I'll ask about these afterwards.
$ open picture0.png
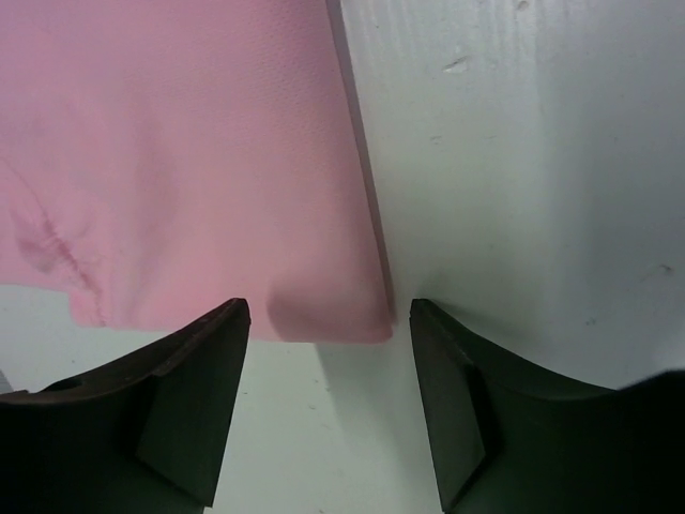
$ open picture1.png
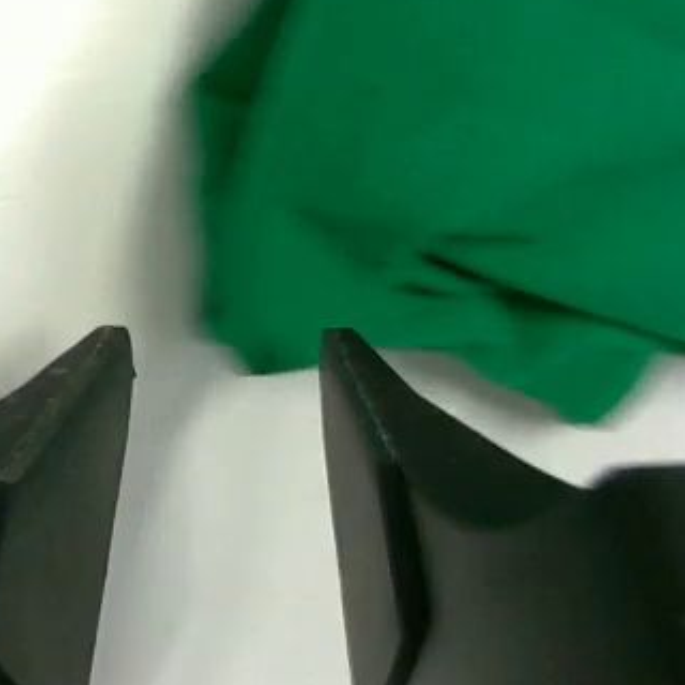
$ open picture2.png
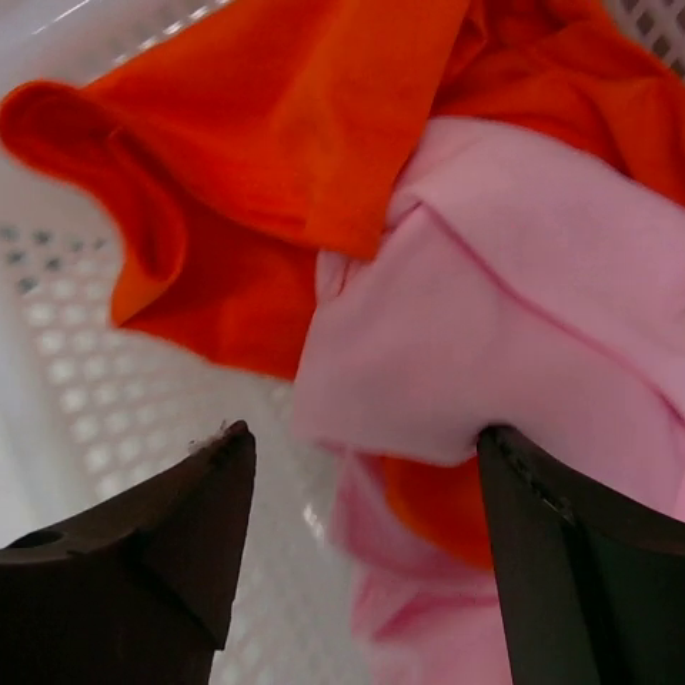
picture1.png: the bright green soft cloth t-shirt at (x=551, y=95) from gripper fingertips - 0.106 m
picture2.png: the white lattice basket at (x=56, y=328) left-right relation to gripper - Left
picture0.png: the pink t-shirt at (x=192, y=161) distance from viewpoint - 0.164 m
